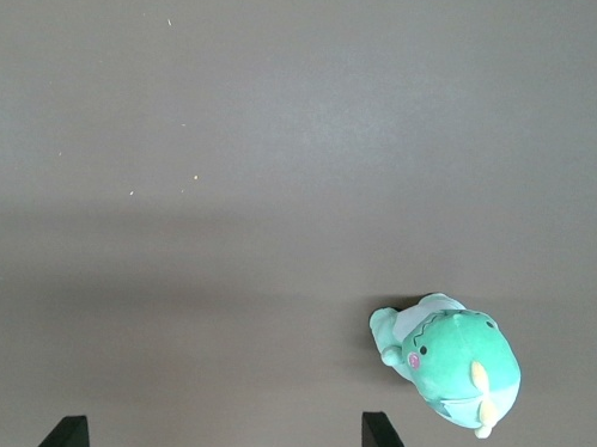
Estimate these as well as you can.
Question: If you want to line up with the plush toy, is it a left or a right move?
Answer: right

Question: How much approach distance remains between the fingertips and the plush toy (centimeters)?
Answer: 26.0 centimetres

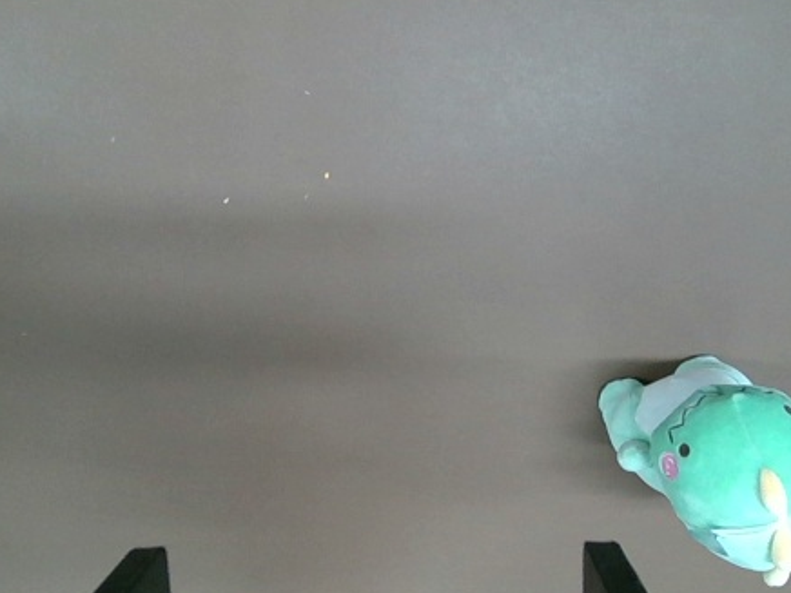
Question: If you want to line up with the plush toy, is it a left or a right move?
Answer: right

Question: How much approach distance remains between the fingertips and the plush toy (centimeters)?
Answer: 24.1 centimetres

